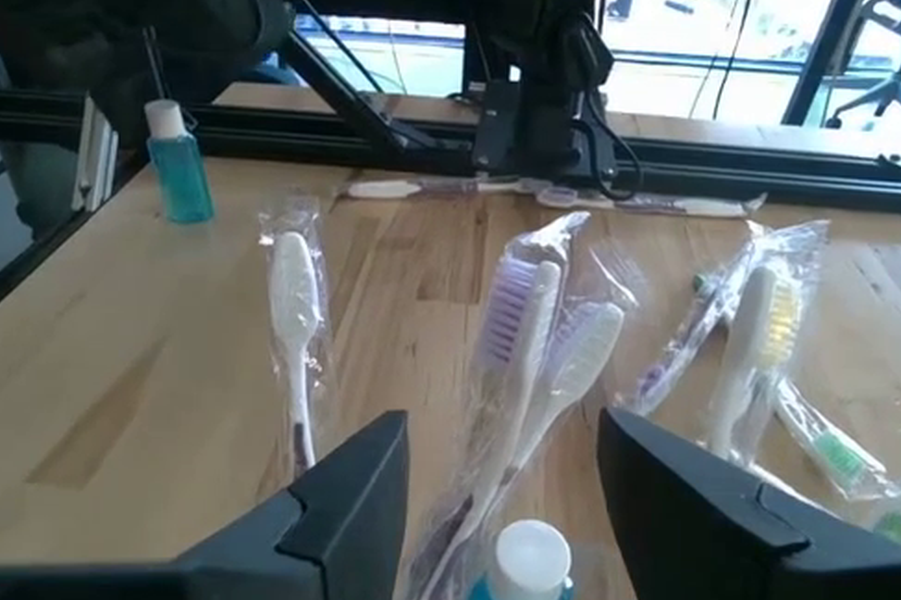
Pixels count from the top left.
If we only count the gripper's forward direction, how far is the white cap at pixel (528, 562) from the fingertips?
0.042 m

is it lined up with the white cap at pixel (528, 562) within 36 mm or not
no

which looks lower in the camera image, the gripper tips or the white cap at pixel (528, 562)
the white cap at pixel (528, 562)

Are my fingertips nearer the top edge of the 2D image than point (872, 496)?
yes

